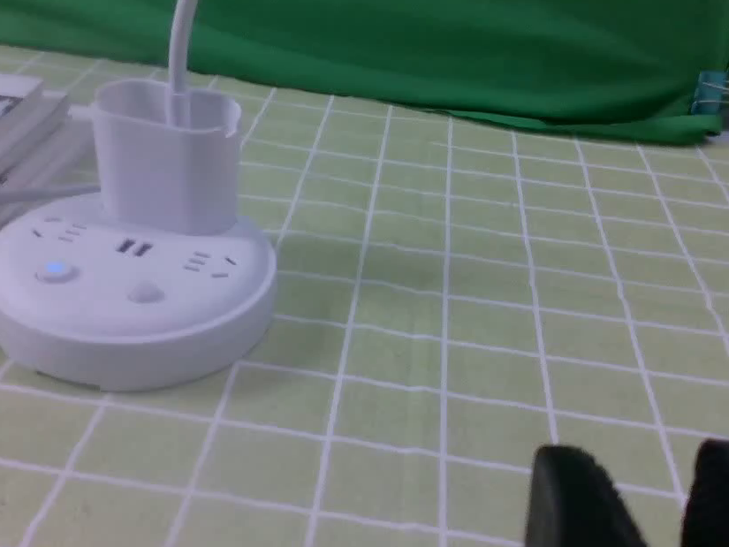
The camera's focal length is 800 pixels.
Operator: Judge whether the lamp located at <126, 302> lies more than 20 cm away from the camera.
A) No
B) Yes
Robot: B
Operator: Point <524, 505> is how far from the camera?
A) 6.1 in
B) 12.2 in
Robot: B
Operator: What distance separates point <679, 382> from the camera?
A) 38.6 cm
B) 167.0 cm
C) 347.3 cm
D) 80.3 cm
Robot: A
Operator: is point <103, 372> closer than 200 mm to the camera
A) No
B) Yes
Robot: A
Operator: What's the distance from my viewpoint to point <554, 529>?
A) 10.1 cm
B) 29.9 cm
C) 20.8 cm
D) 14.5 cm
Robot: A
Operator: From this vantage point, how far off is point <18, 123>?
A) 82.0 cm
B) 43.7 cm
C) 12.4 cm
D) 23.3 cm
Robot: B
